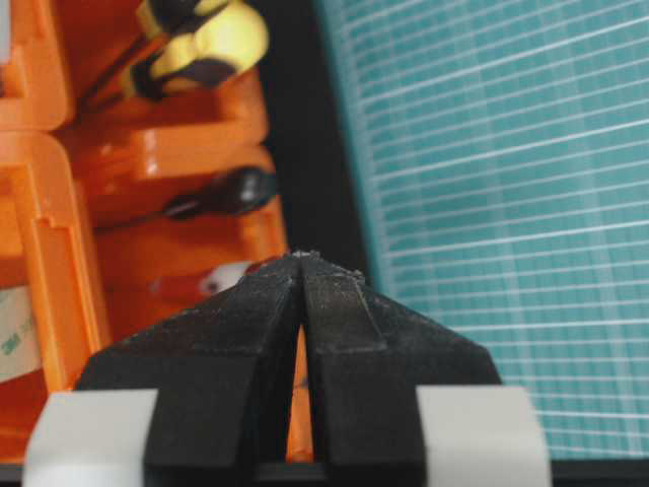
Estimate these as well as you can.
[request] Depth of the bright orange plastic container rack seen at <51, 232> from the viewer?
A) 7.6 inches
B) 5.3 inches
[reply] A) 7.6 inches
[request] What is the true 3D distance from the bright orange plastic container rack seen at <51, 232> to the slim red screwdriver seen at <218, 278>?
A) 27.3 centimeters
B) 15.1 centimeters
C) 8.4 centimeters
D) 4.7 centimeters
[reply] C) 8.4 centimeters
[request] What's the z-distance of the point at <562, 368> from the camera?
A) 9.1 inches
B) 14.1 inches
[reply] B) 14.1 inches
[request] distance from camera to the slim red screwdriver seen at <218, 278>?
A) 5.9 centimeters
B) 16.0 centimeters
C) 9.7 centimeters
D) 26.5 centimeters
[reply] D) 26.5 centimeters
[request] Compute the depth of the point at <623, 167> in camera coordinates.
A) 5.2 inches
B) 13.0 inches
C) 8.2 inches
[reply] B) 13.0 inches
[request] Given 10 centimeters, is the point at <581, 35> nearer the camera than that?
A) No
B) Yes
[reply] A) No
